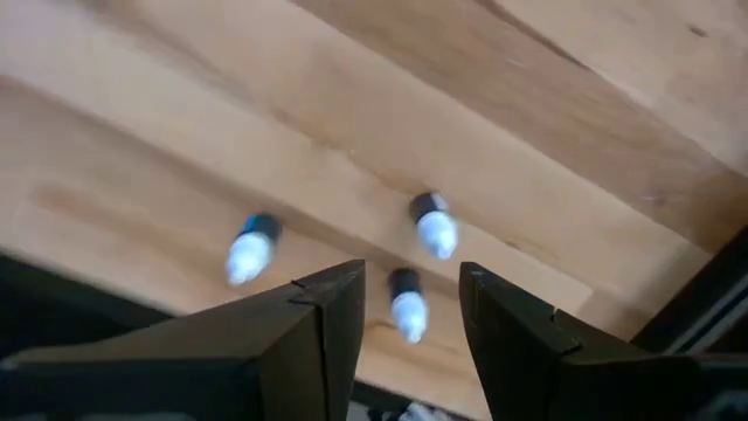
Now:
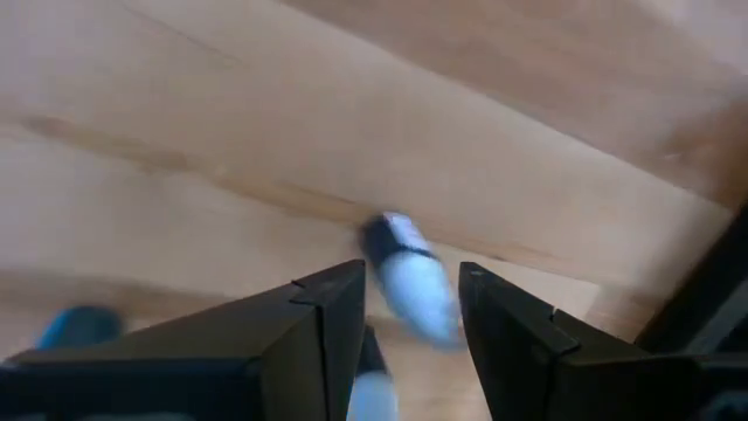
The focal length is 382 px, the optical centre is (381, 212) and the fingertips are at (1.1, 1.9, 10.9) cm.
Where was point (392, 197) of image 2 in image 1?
[440, 183]
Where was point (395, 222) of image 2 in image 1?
[439, 199]
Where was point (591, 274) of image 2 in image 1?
[589, 279]
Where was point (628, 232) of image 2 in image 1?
[618, 250]
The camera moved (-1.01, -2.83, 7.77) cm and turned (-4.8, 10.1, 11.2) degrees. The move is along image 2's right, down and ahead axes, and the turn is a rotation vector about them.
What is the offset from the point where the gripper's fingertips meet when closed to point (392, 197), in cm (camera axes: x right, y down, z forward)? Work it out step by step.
Match in image 1: (440, 183)
Lens distortion: small
Without the rotation = (440, 183) rotated by (4.8, -10.1, -11.2) degrees = (363, 147)
Parallax in y = 147 - 197 = -50 px
Pixels from centre = 147 - 212 = -65 px
Depth = (focal length * move down - pixels from centre * move ahead) / parallax = (382 * (-2.83) - (-65) * 7.77) / (-50) = (-1081.06 - (-505.05)) / (-50) = -576.01 / (-50) = 11.5 cm
Right of the camera = (x - centre x) * depth / focal length = (392 - 381) * 11.5 / 382 = 0.3 cm
Down from the camera = (y - centre y) * depth / focal length = (197 - 212) * 11.5 / 382 = -0.5 cm
Offset = (right, down, depth) - fingertips = (0.3, -0.5, 11.5) - (1.1, 1.9, 10.9) = (-0.8, -2.4, 0.6) cm
Between the fingers? no
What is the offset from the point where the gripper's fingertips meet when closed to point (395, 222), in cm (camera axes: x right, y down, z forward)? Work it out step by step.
Match in image 1: (439, 199)
Lens distortion: small
Without the rotation = (439, 199) rotated by (4.8, -10.1, -11.2) degrees = (365, 163)
Parallax in y = 163 - 222 = -59 px
Pixels from centre = 163 - 212 = -49 px
Depth = (focal length * move down - pixels from centre * move ahead) / parallax = (382 * (-2.83) - (-49) * 7.77) / (-59) = (-1081.06 - (-380.73)) / (-59) = -700.33 / (-59) = 11.9 cm
Right of the camera = (x - centre x) * depth / focal length = (395 - 381) * 11.9 / 382 = 0.4 cm
Down from the camera = (y - centre y) * depth / focal length = (222 - 212) * 11.9 / 382 = 0.3 cm
Offset = (right, down, depth) - fingertips = (0.4, 0.3, 11.9) - (1.1, 1.9, 10.9) = (-0.7, -1.6, 1.0) cm
Between the fingers? maybe
